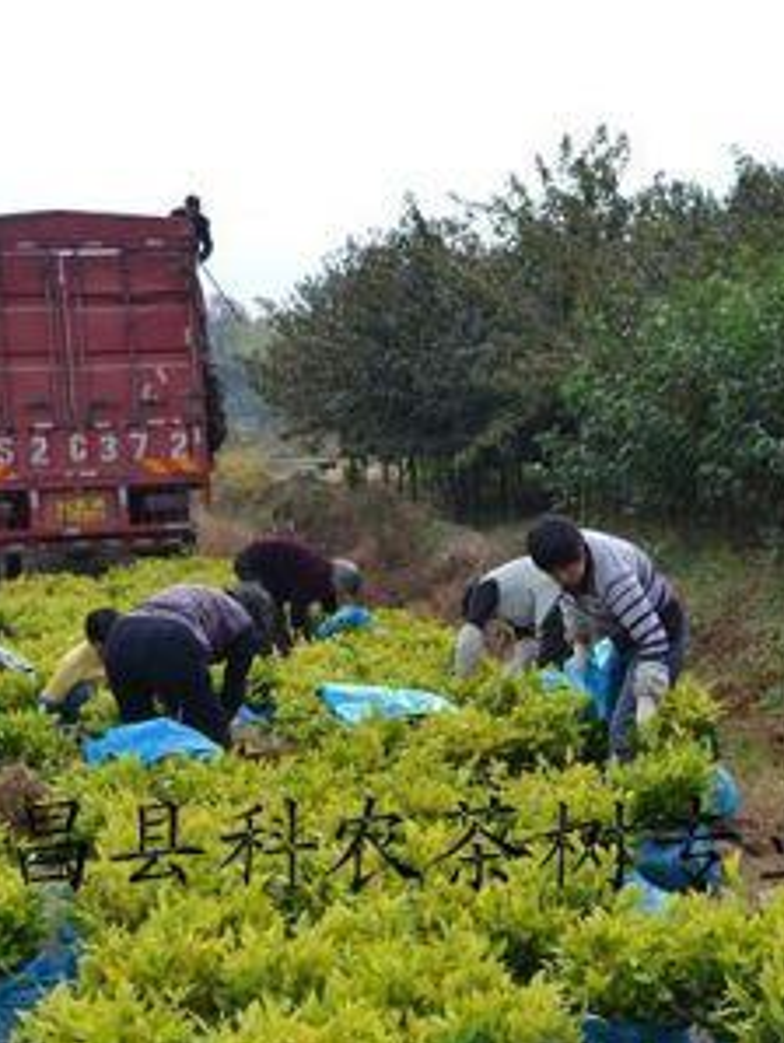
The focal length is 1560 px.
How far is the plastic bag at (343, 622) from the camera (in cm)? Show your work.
Edges: (313, 632), (373, 614)
Real span ≈ 40.7 cm
Span in pixels = √((373 - 313)² + (632 - 614)²) = 63 px
Distance from the camera = focal length × real span / span in pixels = 1560 × 40.7 / 63 = 1007.8 cm
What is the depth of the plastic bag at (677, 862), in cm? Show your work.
Edges: (633, 858), (722, 858)
Real span ≈ 33.9 cm
Span in pixels = 722 - 633 = 89 px
Distance from the camera = focal length × real span / span in pixels = 1560 × 33.9 / 89 = 594.2 cm
